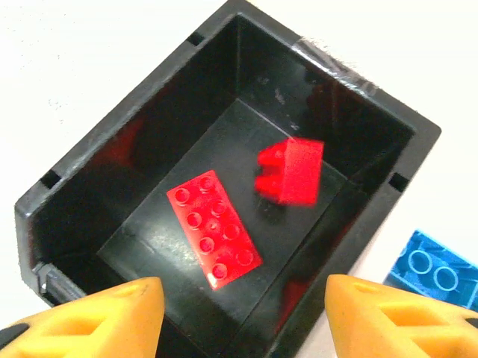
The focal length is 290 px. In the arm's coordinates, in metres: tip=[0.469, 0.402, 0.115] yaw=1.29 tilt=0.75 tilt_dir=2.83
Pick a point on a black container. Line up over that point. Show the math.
Black container: at (244, 86)
Going straight down, the gripper lands at: (240, 282)
Offset right in the image: about 0.005 m
Offset up in the image: about 0.123 m
Image right, in the arm's axes = (cos(yaw), sin(yaw)) = (cos(1.29), sin(1.29)) = (0.277, 0.961)
Image up, in the arm's axes = (-sin(yaw), cos(yaw)) = (-0.961, 0.277)
Move = offset right * image right + offset up * image up = 0.005 * (0.277, 0.961) + 0.123 * (-0.961, 0.277) = (-0.117, 0.039) m
Goal = tip + move = (0.469, 0.402) + (-0.117, 0.039) = (0.352, 0.441) m
Length of the move = sqrt((-0.117)^2 + 0.039^2) = 0.123 m
Lined up before moving (within 0.02 m)? 0.123 >= 0.02, so no
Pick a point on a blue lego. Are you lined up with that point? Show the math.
Blue lego: at (427, 270)
Going straight down, the gripper lands at: (240, 282)
Offset right in the image: about 0.105 m
Offset up in the image: about 0.004 m
Image right, in the arm's axes = (cos(yaw), sin(yaw)) = (cos(1.29), sin(1.29)) = (0.277, 0.961)
Image up, in the arm's axes = (-sin(yaw), cos(yaw)) = (-0.961, 0.277)
Move = offset right * image right + offset up * image up = 0.105 * (0.277, 0.961) + 0.004 * (-0.961, 0.277) = (0.025, 0.102) m
Goal = tip + move = (0.469, 0.402) + (0.025, 0.102) = (0.494, 0.504) m
Length of the move = sqrt(0.025^2 + 0.102^2) = 0.105 m
Lined up (within 0.02 m)? 0.105 >= 0.02, so no
